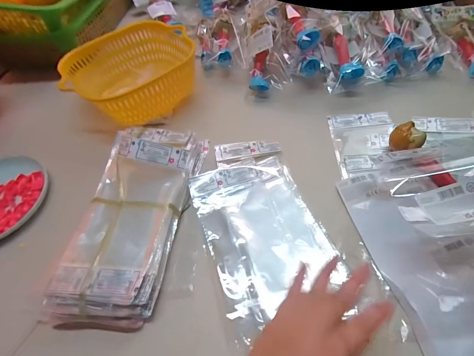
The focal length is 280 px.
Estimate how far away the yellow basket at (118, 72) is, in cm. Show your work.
Edges: (57, 70), (195, 70)
Real size ≈ 24.4 cm
Size in the image = 195 − 57 = 138 px
Distance = focal length × real size / size in the image = 280 × 24.4 / 138 = 49.5 cm
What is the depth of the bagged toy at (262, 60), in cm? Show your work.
Edges: (263, 23), (266, 97)
Real size ≈ 12.9 cm
Size in the image = √((266 − 263)² + (97 − 23)²) = 74 px
Distance = focal length × real size / size in the image = 280 × 12.9 / 74 = 48.8 cm
